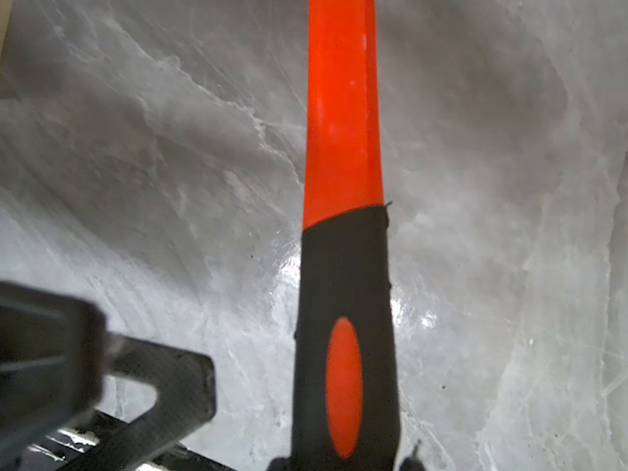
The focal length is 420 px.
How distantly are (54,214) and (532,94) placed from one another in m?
0.212

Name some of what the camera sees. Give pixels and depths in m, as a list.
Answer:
- hammer (341, 65): 0.102 m

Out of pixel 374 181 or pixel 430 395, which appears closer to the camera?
pixel 374 181

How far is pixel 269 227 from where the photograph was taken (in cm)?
18.9

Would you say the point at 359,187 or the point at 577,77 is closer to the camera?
the point at 359,187

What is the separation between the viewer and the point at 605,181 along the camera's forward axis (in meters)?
0.164

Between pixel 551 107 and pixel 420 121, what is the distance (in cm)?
5.0

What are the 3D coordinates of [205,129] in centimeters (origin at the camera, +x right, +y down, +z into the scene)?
(-4.5, -4.1, 17.9)

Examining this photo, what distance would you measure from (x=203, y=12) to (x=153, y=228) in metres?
0.088

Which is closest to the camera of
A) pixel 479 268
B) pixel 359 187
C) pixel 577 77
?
pixel 359 187

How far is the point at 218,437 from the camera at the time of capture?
0.227 meters

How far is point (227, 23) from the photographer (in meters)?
0.166

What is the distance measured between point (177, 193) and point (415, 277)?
0.366 ft

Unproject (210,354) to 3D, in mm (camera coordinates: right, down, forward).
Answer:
(-51, 55, 212)

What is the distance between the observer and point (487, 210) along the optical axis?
0.570 ft

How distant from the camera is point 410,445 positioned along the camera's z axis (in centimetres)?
21.4

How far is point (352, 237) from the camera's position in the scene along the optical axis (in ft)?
0.304

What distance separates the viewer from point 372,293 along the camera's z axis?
0.295 feet
